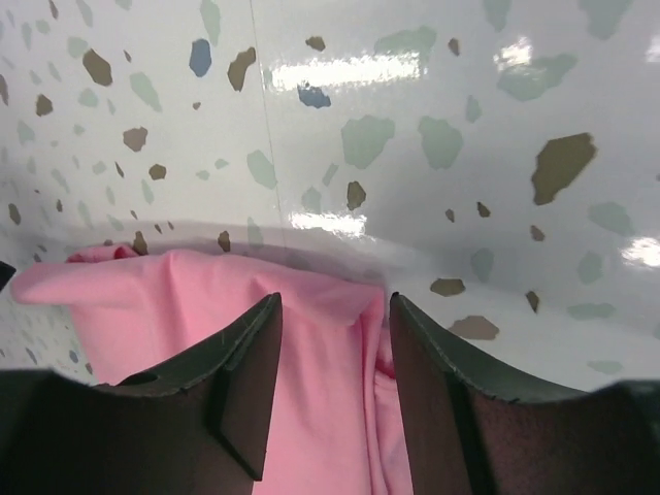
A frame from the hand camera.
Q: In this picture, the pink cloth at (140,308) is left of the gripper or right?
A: left
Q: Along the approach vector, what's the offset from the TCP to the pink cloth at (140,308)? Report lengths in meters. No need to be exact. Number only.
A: 0.03
